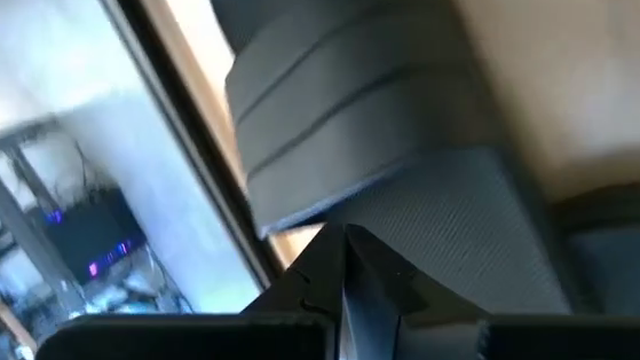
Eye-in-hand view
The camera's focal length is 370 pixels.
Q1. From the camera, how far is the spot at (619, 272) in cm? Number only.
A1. 15.8

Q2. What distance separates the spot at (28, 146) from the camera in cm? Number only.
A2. 230.3

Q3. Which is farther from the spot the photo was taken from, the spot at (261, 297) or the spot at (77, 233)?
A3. spot at (77, 233)

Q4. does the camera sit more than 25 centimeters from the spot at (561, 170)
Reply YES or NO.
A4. NO

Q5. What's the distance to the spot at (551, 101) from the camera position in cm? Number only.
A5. 15.2

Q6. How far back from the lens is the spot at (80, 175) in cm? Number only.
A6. 246.2

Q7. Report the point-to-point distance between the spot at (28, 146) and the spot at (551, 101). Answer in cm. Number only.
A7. 291.2

